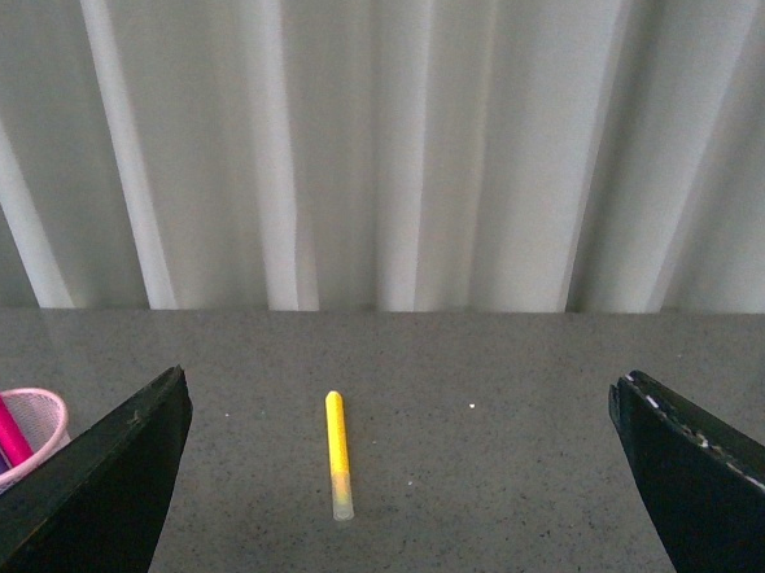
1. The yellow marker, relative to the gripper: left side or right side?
left
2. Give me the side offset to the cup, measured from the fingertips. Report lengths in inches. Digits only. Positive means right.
-10.0
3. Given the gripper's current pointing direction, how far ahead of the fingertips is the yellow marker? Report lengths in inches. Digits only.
8.6
